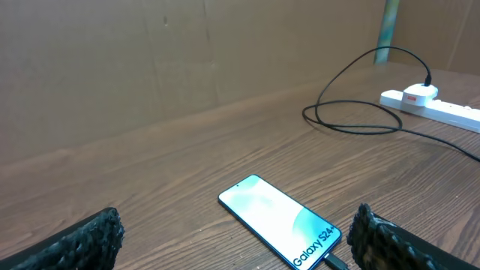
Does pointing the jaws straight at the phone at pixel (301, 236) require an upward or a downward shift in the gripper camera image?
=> down
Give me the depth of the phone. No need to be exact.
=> 11 inches
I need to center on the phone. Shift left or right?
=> right
